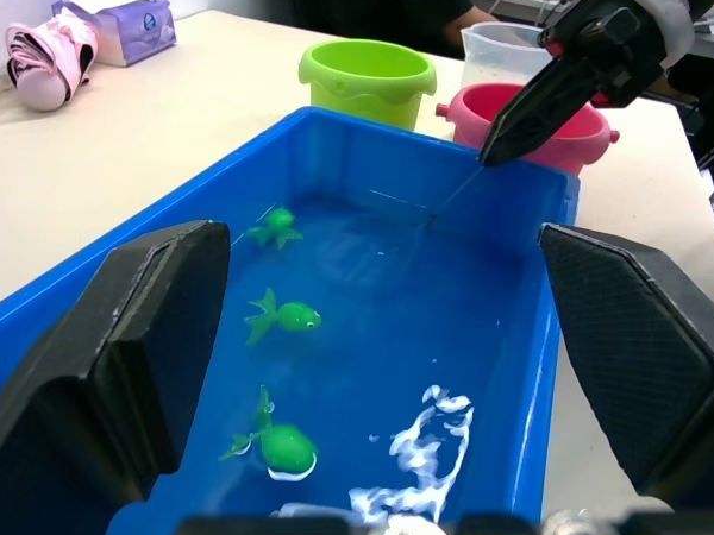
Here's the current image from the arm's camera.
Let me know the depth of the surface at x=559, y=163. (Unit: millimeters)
260
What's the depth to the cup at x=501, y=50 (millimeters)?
418
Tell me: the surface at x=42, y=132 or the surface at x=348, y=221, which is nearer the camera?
surface at x=348, y=221
